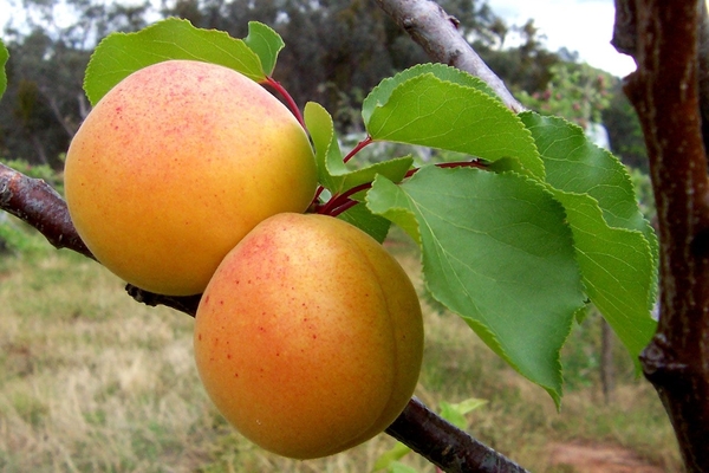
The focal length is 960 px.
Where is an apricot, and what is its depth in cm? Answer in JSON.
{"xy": [183, 172], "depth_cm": 20.2}
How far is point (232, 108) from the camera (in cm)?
21.1
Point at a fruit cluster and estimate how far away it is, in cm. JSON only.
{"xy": [246, 256], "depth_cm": 20.2}
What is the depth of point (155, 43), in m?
0.239
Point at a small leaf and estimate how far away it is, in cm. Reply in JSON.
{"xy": [494, 259], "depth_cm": 19.1}
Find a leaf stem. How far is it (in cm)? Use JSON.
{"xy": [349, 202], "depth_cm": 22.7}
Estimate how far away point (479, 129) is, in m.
0.201
